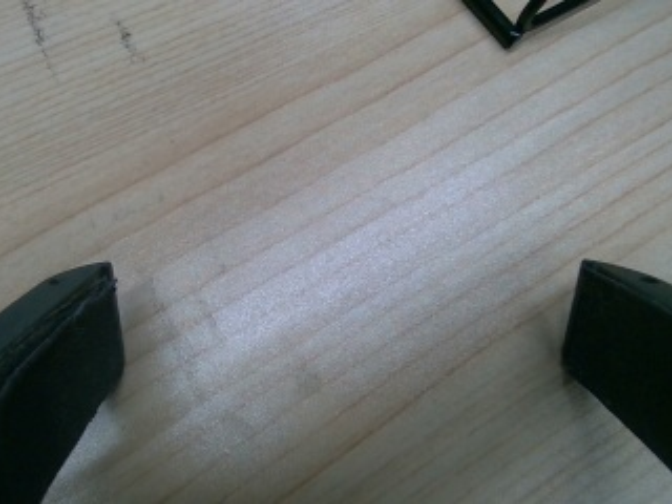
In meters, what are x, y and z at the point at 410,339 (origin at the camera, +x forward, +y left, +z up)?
(0.100, -0.016, -0.019)

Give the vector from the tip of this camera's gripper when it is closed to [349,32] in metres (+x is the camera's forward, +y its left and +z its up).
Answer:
(0.010, -0.004, 0.066)

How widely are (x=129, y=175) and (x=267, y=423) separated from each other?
2.60 inches

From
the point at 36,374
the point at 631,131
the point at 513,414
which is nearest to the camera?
the point at 36,374

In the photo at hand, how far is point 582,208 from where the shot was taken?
112 millimetres

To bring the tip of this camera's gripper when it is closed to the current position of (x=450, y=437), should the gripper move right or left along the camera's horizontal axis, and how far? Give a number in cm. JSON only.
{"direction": "right", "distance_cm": 2.3}

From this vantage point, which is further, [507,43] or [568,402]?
[507,43]

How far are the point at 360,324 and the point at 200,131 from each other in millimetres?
61

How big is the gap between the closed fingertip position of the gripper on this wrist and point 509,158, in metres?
0.051

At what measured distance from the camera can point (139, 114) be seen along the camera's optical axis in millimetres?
111

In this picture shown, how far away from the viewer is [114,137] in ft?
0.355

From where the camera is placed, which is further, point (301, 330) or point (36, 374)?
point (301, 330)

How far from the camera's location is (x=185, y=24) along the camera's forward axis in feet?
0.394

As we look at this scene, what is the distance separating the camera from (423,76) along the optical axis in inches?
4.75

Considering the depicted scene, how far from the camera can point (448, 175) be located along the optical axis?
0.369 feet

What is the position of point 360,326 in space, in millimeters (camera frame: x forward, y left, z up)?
(100, -5, -16)

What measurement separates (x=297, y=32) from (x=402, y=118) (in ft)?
0.124

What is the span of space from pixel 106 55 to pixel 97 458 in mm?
99

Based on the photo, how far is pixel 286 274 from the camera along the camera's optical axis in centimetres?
10.2

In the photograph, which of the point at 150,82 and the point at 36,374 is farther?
the point at 150,82

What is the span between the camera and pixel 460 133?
0.381ft

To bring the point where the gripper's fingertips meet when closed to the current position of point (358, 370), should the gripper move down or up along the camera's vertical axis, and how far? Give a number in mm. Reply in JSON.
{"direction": "down", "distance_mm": 19}

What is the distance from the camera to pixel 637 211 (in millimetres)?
113

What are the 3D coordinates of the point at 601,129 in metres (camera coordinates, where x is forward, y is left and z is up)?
(0.119, -0.066, 0.031)

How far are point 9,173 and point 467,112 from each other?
115 mm

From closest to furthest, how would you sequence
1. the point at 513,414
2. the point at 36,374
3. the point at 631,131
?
the point at 36,374, the point at 513,414, the point at 631,131

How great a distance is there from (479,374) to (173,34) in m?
0.114
